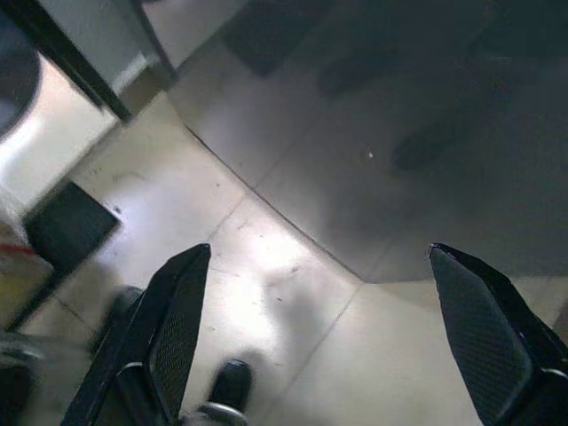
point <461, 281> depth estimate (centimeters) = 9.2
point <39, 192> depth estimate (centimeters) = 67.8
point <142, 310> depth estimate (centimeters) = 7.7
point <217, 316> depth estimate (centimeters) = 67.1
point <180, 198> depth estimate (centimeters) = 72.1
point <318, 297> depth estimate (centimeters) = 69.3
